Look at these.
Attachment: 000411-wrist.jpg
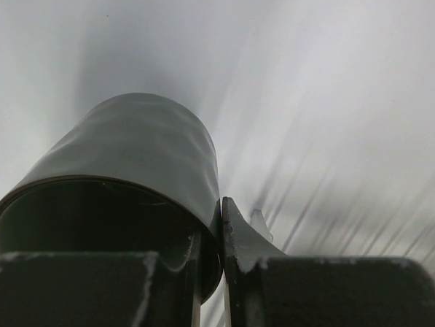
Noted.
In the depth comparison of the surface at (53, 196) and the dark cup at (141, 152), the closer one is the dark cup at (141, 152).
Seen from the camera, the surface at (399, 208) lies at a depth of 25 cm.
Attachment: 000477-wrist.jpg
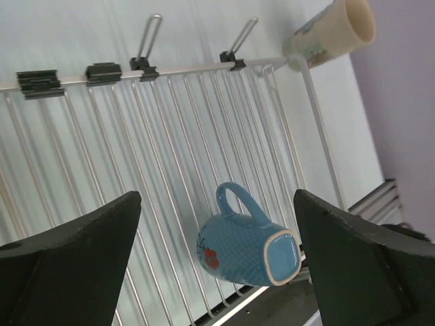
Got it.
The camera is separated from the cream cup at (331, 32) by 43 cm.
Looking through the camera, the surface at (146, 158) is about 35 cm away.
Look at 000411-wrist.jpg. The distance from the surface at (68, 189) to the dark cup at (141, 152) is 6 cm.
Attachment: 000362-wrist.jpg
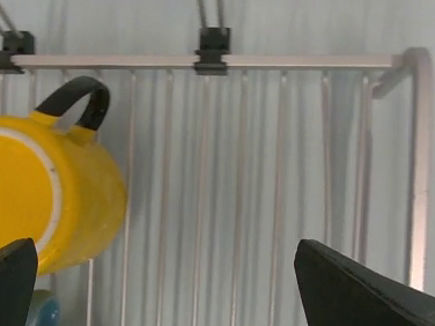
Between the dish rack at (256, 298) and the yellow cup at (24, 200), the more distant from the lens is the dish rack.
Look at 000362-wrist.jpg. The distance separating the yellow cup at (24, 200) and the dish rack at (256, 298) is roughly 18 cm.
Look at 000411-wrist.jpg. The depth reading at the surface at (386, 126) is 21 cm.
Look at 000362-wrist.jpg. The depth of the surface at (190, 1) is 33 cm.
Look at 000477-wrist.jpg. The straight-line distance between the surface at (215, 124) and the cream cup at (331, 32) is 25 cm.
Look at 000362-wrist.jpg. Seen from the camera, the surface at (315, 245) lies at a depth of 14 cm.
